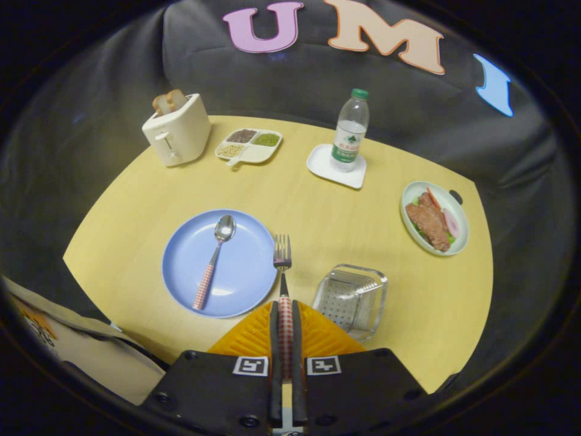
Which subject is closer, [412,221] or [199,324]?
[199,324]

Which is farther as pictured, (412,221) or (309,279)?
(412,221)

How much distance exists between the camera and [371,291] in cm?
27.5

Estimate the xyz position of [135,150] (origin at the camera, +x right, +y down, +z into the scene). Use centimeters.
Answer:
(-80.1, -41.6, 73.4)

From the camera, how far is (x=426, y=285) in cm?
29.4

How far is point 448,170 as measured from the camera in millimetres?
491

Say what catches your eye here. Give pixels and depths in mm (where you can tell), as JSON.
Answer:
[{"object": "water bottle", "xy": [350, 132]}, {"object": "table", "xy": [319, 206], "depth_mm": 397}, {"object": "white square tray", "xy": [323, 166], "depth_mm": 462}, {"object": "blue plate", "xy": [180, 266], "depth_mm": 308}, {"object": "toaster", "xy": [177, 128], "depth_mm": 366}]

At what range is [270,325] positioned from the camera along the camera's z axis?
0.100 m

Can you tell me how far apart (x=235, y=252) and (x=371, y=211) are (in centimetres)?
28.7

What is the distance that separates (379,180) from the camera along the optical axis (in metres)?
0.444

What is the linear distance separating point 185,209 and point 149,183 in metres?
0.192

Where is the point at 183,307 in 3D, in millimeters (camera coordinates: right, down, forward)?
(-188, 178, 276)

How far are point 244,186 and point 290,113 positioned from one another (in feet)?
1.419

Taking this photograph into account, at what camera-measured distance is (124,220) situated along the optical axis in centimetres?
37.7

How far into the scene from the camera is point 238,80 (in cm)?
55.0

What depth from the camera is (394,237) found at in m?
0.357

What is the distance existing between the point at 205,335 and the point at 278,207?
309mm
